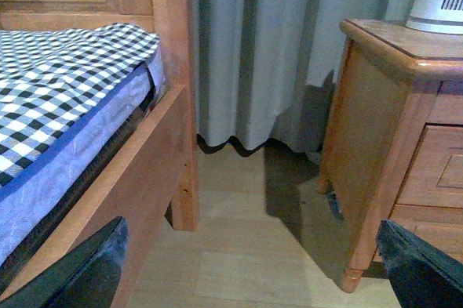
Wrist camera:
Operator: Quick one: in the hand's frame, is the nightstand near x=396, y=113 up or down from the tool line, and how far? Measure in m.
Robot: down by 0.094 m
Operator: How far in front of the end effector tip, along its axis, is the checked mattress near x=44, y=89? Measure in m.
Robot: 0.206 m
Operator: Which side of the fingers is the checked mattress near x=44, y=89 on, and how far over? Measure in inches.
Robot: left by 6.9 in
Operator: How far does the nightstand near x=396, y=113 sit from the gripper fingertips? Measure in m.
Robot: 0.443 m
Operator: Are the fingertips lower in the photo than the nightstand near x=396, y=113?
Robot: yes
